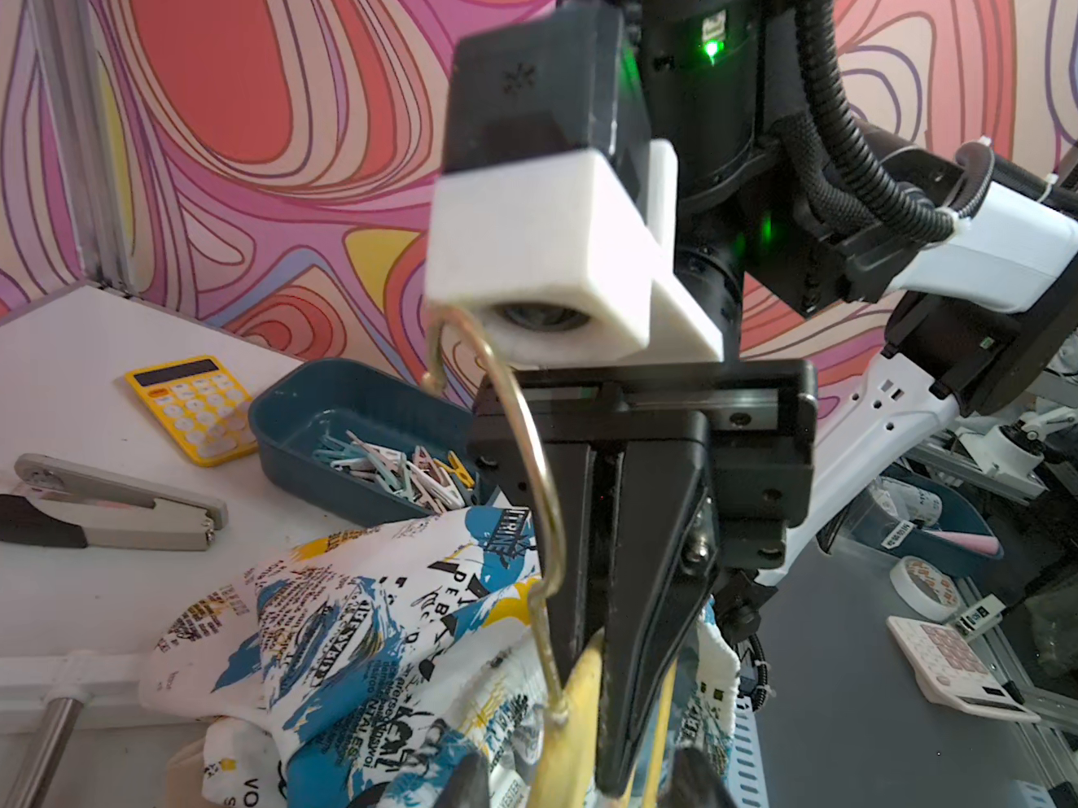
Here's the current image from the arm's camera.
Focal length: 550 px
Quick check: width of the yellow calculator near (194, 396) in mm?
Around 88 millimeters
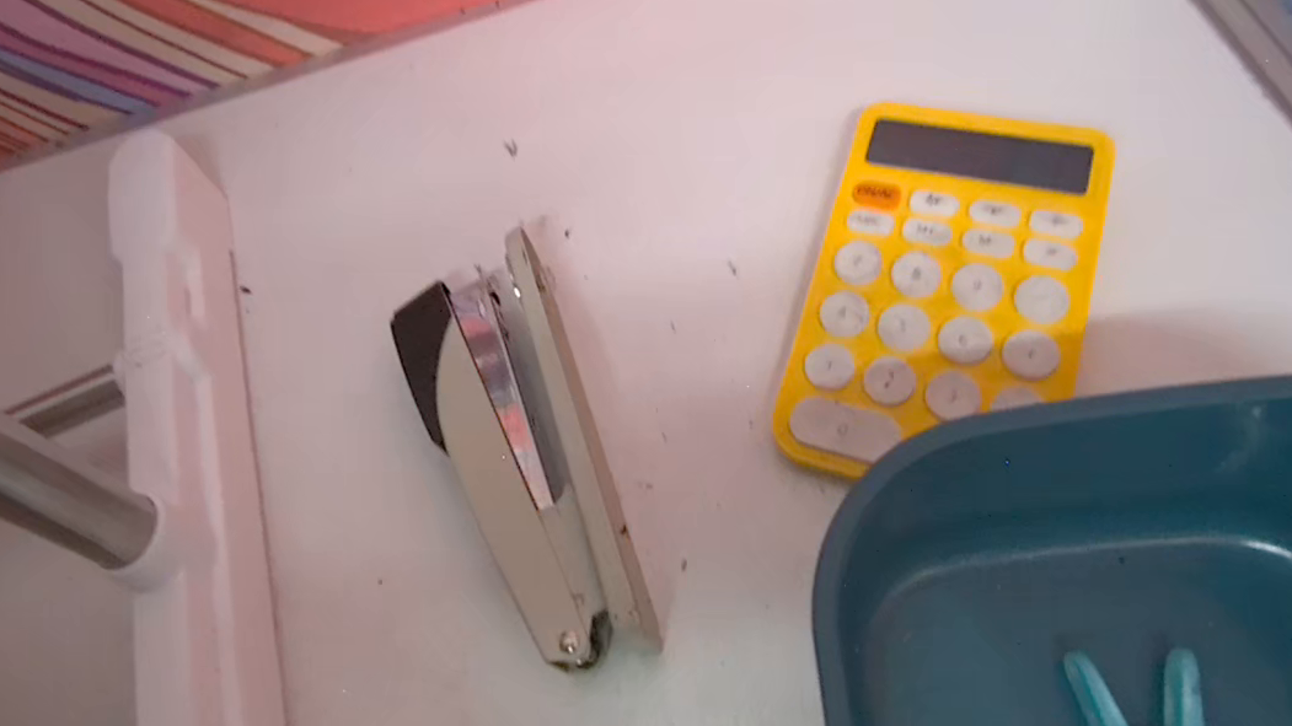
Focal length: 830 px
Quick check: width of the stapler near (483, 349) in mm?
Around 50 millimeters
